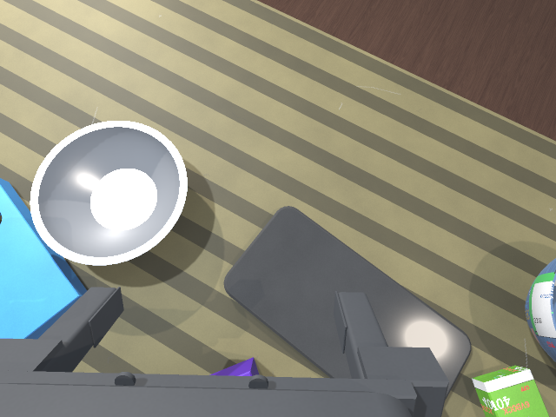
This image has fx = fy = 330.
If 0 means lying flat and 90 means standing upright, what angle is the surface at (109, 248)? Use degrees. 44
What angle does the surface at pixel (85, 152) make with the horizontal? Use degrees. 47
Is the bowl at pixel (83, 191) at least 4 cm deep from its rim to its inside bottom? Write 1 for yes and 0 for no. 0
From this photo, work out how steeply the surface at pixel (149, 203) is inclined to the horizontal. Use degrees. 0
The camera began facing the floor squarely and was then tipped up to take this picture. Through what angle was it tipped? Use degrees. 16
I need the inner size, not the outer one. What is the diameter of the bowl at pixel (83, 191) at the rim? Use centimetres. 9
